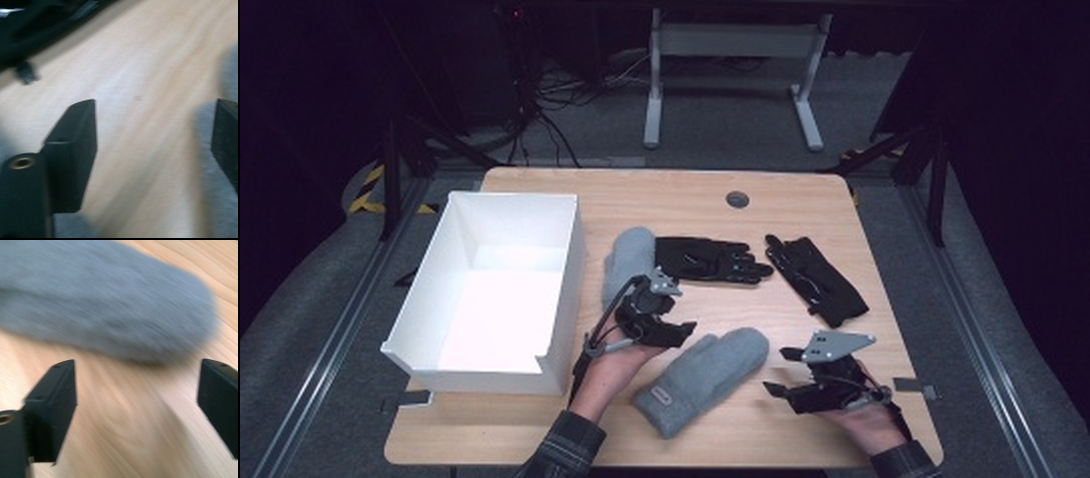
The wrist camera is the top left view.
What distance separates the point at [29, 34] from the camera? Answer: 177 mm
Distance of the point at [235, 21] from the lens? Answer: 206 mm
Can you tell how far the point at [213, 113] is from the camera? Answer: 168 mm
